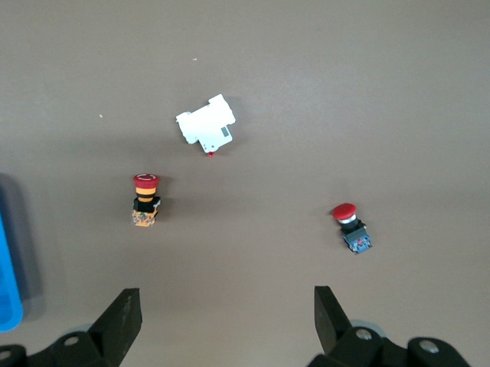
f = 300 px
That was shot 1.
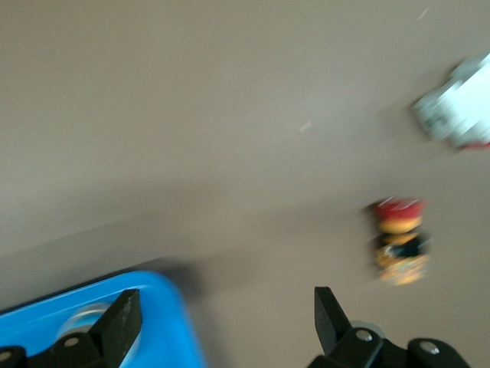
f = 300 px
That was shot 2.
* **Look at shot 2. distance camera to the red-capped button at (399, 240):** 0.283 metres
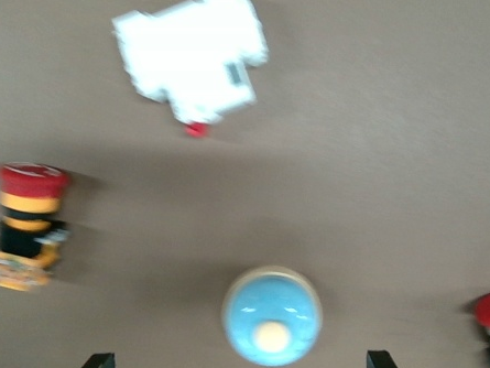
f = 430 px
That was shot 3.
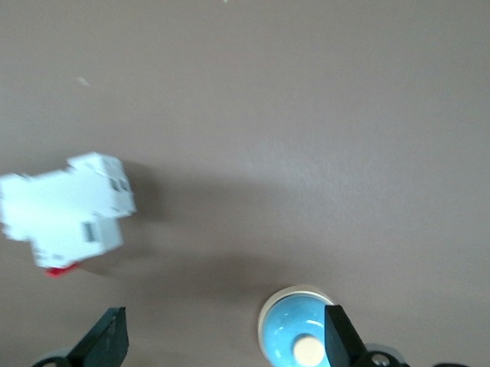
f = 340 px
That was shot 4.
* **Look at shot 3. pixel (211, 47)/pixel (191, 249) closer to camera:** Pixel (211, 47)
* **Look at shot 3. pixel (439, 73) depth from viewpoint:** 0.270 metres
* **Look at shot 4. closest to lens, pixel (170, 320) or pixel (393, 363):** Pixel (393, 363)
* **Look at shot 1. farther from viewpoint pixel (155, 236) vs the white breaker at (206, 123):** Pixel (155, 236)
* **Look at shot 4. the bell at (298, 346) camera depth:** 0.219 metres
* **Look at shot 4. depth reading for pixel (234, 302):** 0.257 metres
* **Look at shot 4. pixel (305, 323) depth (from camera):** 0.223 metres
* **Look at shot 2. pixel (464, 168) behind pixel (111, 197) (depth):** 0.045 metres
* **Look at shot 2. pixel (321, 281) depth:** 0.303 metres
